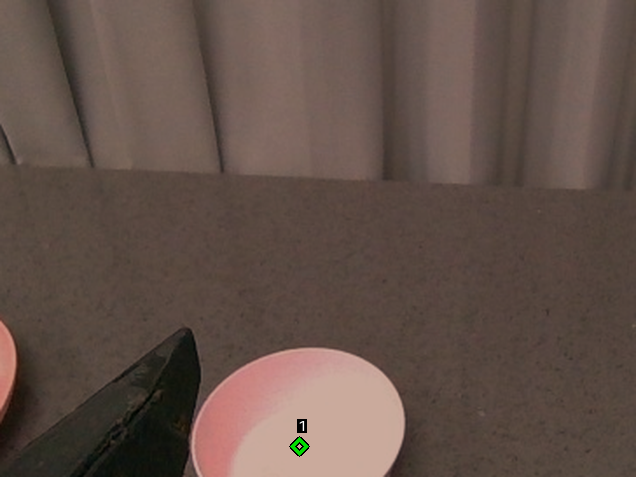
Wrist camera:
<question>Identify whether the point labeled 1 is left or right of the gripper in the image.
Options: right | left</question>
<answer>left</answer>
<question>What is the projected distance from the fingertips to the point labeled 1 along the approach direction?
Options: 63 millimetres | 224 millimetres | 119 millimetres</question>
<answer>224 millimetres</answer>
